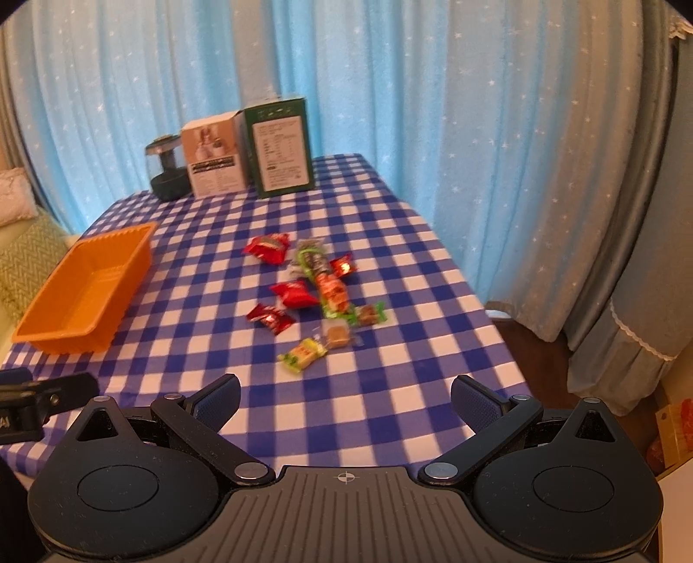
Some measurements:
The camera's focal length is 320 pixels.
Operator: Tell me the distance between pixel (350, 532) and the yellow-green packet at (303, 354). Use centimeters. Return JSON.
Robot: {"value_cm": 29.6}
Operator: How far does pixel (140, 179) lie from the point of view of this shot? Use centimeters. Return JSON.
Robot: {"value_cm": 102.3}
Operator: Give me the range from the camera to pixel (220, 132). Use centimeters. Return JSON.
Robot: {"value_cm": 61.9}
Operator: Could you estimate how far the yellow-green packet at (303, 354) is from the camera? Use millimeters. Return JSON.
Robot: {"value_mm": 334}
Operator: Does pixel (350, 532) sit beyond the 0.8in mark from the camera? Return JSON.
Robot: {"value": true}
